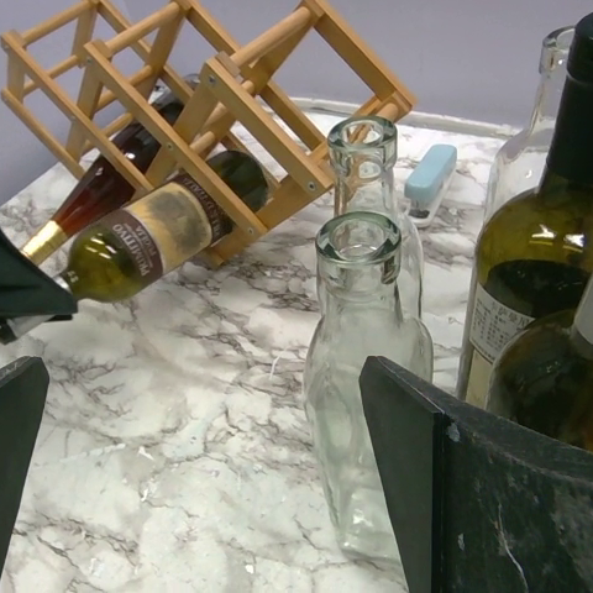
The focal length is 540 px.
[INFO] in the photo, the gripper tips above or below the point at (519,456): above
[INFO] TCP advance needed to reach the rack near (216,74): 28.3 cm
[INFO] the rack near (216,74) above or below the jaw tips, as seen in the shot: above
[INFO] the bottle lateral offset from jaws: 6.9 cm left
